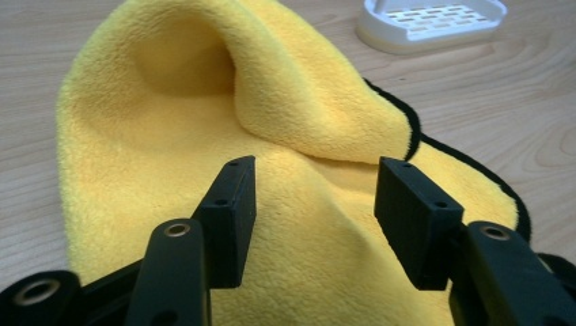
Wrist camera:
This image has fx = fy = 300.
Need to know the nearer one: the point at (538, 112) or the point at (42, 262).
the point at (42, 262)
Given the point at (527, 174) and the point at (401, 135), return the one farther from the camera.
the point at (527, 174)
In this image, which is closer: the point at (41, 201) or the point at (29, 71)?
the point at (41, 201)
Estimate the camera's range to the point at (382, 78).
24.2cm
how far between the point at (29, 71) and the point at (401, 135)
25.0cm
